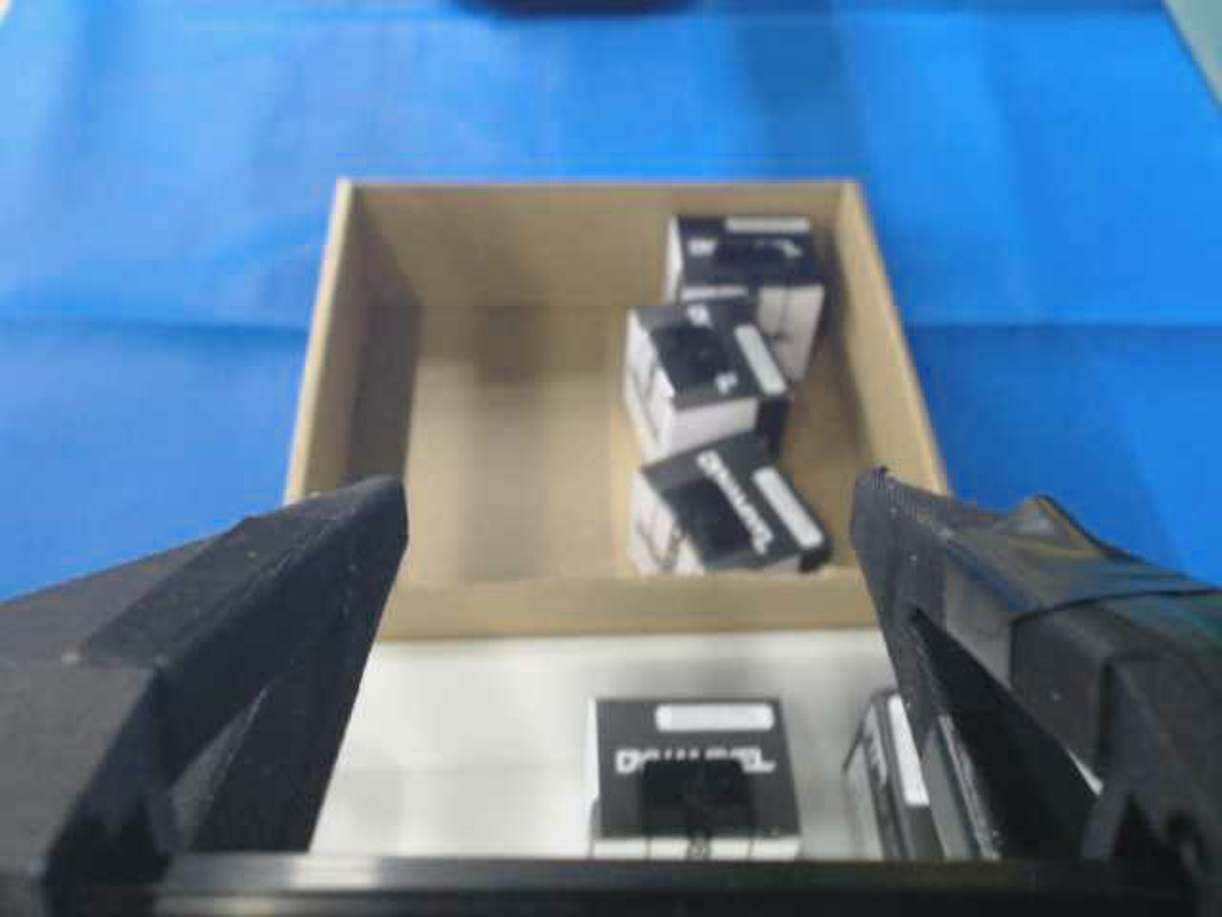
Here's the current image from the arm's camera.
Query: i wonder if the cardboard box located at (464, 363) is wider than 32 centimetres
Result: No.
